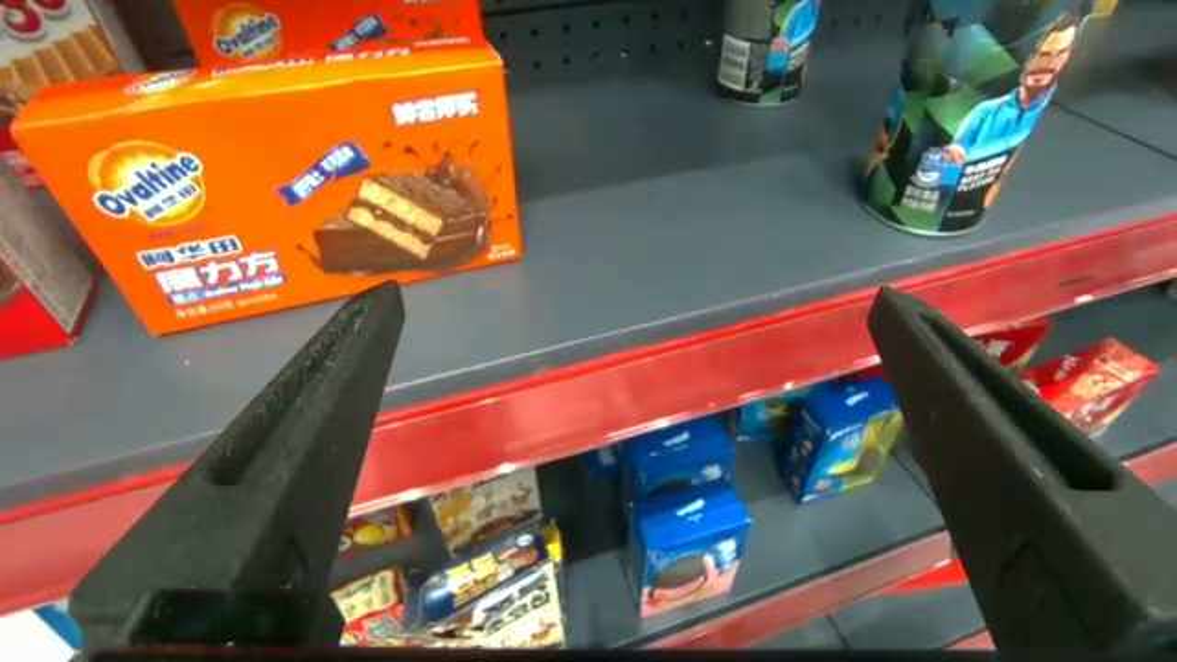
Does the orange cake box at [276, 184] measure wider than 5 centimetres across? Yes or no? yes
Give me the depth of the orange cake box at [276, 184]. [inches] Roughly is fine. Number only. 9
